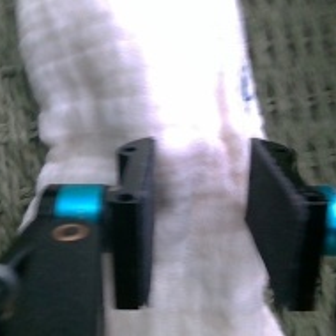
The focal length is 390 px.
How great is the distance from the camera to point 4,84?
0.128 metres

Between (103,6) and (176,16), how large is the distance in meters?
0.021

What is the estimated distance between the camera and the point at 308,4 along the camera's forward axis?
0.164m

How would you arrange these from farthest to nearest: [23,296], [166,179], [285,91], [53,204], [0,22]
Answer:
[285,91] > [0,22] > [166,179] > [53,204] > [23,296]

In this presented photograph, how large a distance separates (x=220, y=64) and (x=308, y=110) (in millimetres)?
66

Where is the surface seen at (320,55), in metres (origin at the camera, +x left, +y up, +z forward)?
(-0.066, 0.048, 0.163)

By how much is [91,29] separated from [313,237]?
0.074 meters

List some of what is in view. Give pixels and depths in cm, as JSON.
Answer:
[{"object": "towel", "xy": [143, 73], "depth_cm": 9.9}]

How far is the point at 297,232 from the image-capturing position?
2.95 inches

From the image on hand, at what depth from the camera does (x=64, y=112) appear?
0.107 m

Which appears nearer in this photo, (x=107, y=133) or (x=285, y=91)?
(x=107, y=133)

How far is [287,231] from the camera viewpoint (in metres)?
0.079

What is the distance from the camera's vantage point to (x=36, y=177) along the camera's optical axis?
12.8cm

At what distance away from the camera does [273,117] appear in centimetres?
15.5

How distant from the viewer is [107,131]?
10.3 cm

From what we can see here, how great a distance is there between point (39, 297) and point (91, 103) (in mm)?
60

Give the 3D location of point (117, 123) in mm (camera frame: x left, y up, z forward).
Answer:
(13, 12, 102)

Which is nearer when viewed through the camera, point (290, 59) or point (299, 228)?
point (299, 228)
